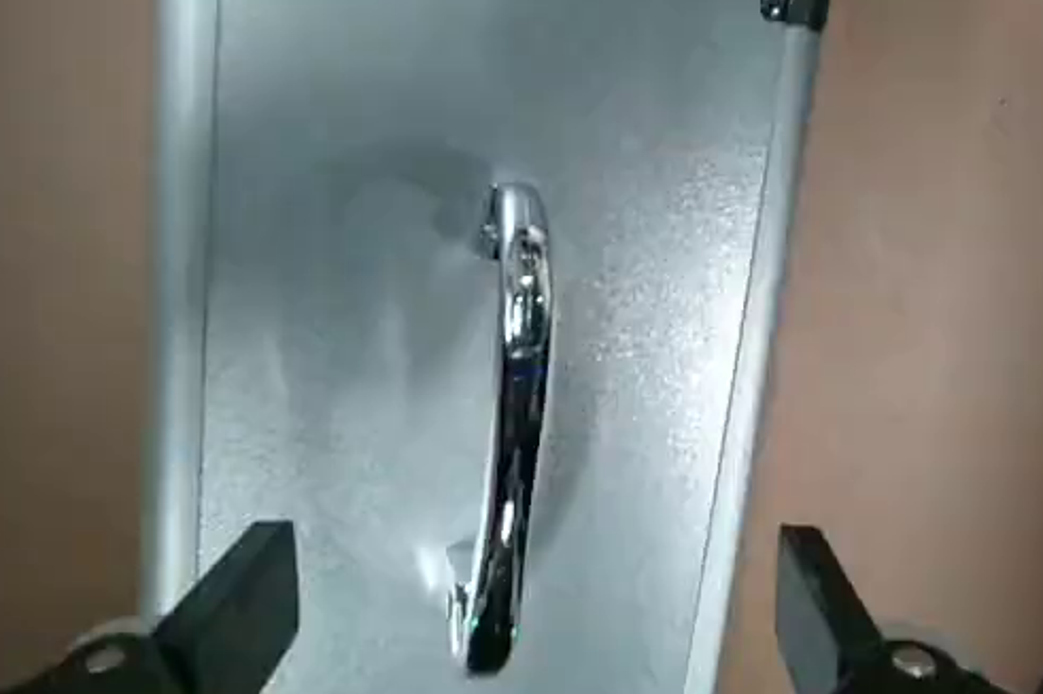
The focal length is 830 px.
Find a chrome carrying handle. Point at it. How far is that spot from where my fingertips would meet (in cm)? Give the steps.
Where the fingertips would meet: pixel (542, 537), depth ≈ 15.6 cm
Chrome carrying handle: pixel (485, 603), depth ≈ 16.1 cm
Forward = object depth - fingertip depth = 16.1 - 15.6 = 0.5 cm
Right of the fingertips ≈ -1.1 cm
Down from the fingertips ≈ 1.5 cm
Distance = √(forward² + right² + down²) = √(0.5² + (-1.1)² + 1.5²) = 1.9 cm
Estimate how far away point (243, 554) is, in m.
0.12
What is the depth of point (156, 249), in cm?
18.3
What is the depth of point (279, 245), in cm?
18.5
